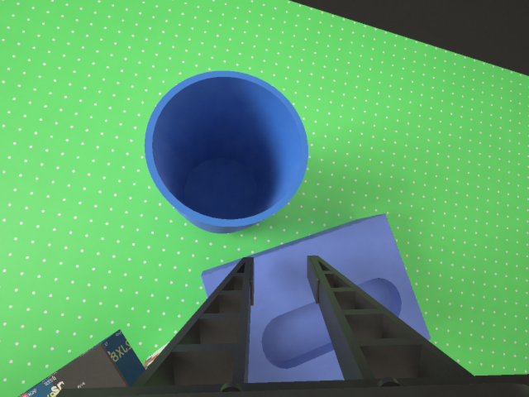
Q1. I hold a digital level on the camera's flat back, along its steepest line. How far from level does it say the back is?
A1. ~14°

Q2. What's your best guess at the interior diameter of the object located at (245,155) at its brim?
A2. ~5.7cm

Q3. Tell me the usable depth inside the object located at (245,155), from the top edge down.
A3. ~10.0cm

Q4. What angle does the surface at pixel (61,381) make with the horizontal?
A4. ~24°

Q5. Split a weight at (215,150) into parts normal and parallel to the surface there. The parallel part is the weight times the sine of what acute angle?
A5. ~87°

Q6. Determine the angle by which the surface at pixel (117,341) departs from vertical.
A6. ~24°

